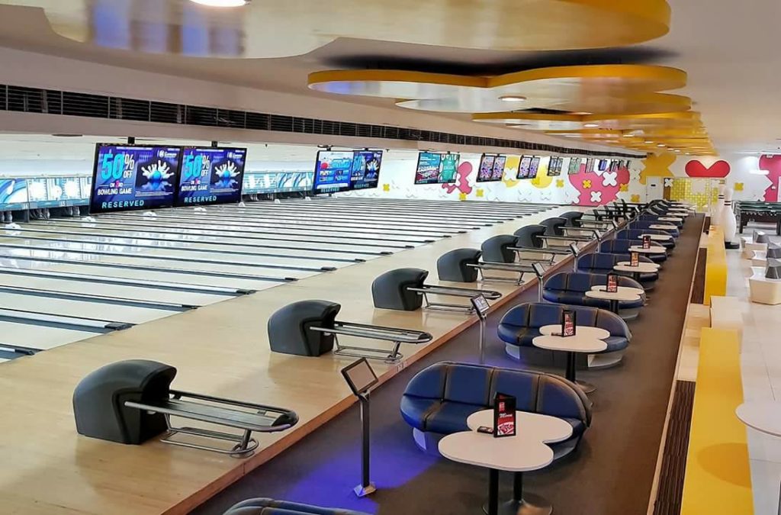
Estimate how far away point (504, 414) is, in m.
3.477
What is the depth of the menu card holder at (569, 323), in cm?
548.8
